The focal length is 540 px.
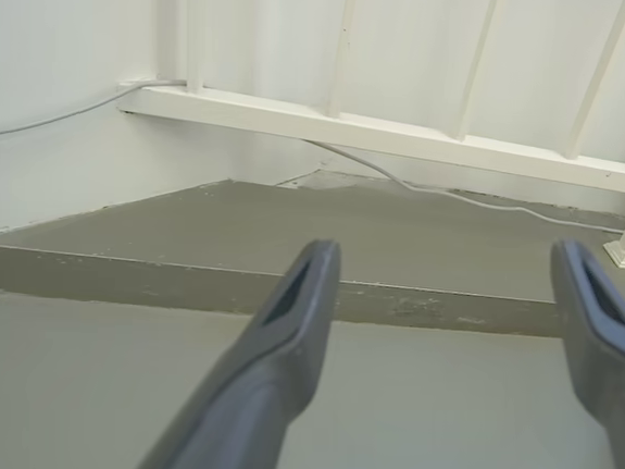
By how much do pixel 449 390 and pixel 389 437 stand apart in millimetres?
114

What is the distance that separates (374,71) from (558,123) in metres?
0.369

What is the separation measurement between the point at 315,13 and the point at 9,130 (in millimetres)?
457

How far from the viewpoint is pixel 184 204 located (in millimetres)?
850

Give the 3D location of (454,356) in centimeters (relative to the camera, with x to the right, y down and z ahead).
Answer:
(20.1, 17.5, 74.0)

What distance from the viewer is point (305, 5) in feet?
2.770

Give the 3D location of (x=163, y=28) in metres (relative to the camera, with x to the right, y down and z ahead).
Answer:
(-0.185, -0.261, 0.718)

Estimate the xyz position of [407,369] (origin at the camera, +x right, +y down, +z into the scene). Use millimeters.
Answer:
(127, 183, 712)

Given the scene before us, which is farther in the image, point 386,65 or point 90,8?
point 386,65

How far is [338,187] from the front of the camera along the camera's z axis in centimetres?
95.5

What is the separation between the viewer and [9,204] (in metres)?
0.718

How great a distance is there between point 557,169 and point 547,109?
23.8 cm

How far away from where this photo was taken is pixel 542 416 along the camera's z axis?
0.667 m

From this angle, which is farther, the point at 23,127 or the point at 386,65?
the point at 386,65

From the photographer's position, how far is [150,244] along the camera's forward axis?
75.8 centimetres

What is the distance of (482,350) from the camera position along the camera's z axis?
0.752 metres

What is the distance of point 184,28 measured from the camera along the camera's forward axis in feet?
2.349

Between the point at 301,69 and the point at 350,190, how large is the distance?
0.726ft

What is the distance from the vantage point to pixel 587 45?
0.875 meters

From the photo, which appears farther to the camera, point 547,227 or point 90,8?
point 547,227

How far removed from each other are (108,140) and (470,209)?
58.8cm
